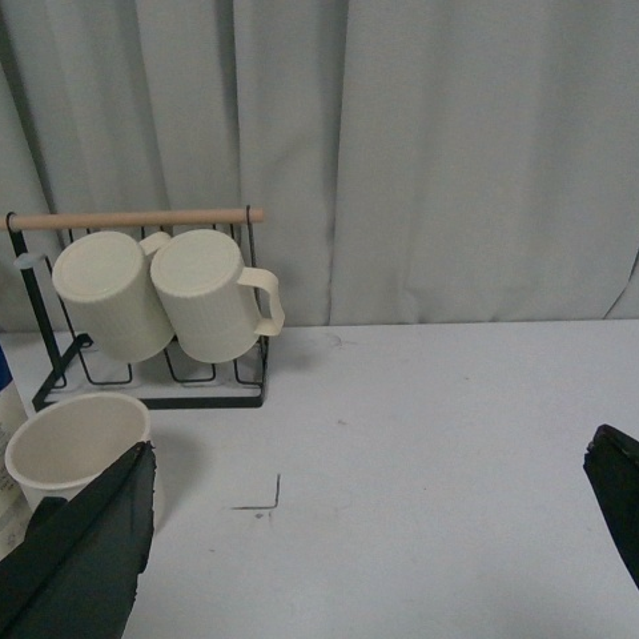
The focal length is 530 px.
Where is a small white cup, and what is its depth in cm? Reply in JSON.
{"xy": [61, 449], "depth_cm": 40.3}
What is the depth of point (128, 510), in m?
0.086
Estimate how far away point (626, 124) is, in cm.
50.3
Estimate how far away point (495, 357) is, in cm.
58.9
